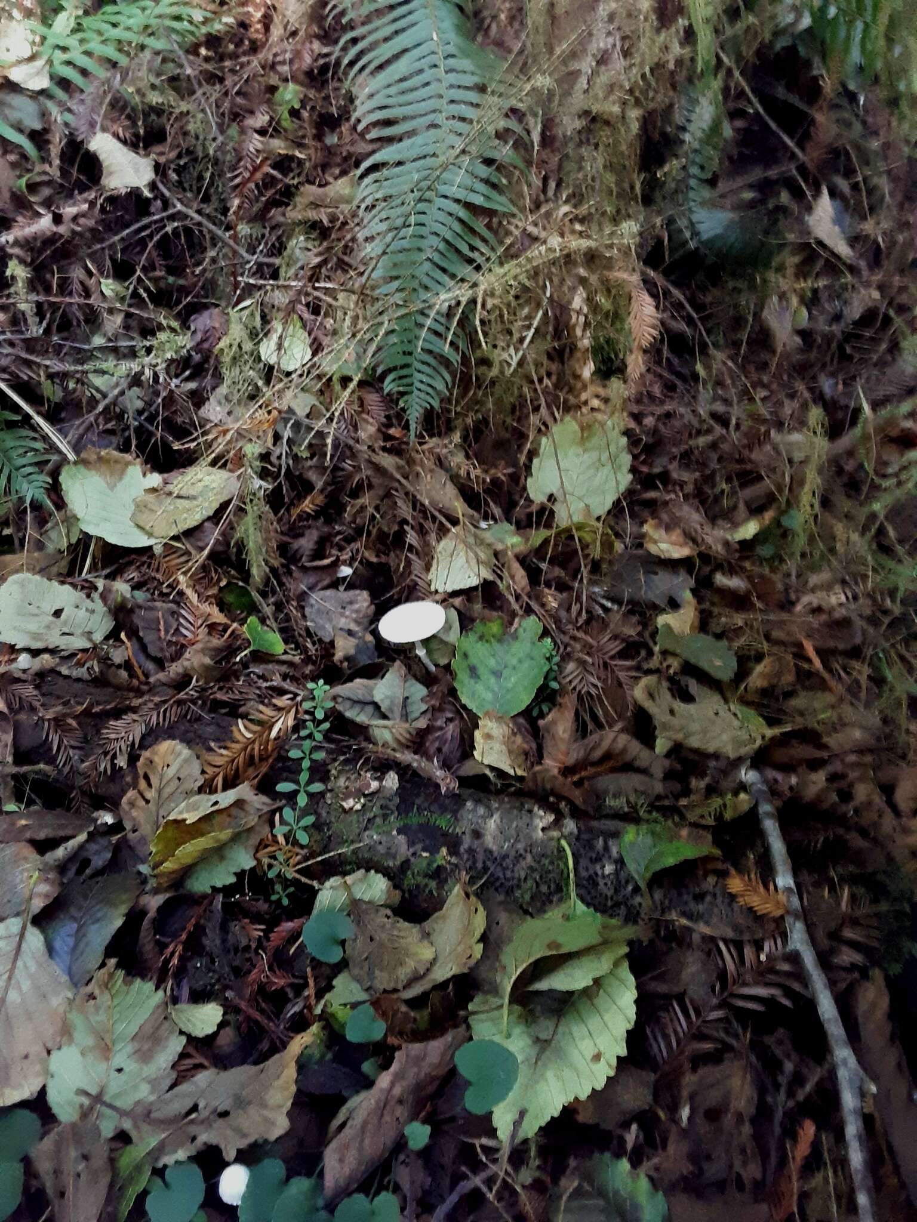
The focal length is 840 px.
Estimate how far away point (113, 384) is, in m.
0.564
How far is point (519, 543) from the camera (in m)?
0.516
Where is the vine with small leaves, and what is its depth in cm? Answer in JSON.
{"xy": [303, 792], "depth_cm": 42.8}
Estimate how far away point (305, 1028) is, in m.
0.382
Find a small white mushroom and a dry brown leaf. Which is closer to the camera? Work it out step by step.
Small white mushroom: at (414, 626), depth ≈ 46.9 cm
Dry brown leaf: at (221, 1107), depth ≈ 35.2 cm
Compare the depths: 35.2 < 46.9
Answer: dry brown leaf
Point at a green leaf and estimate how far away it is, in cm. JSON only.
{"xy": [113, 1050], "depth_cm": 36.6}
